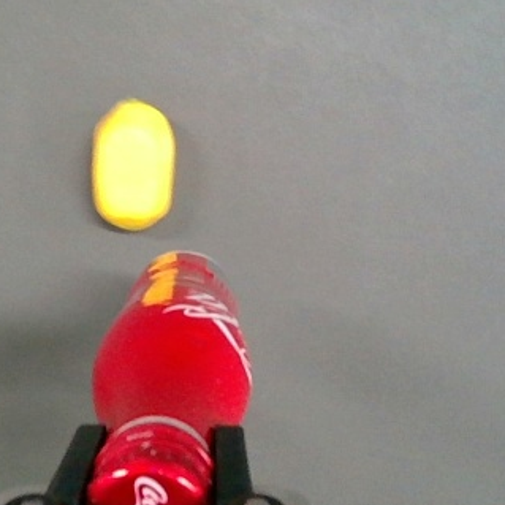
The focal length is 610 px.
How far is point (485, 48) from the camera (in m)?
0.41
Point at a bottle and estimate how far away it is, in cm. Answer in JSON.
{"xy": [173, 375], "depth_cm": 15.4}
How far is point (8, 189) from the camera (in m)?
0.42
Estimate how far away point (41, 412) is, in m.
0.45
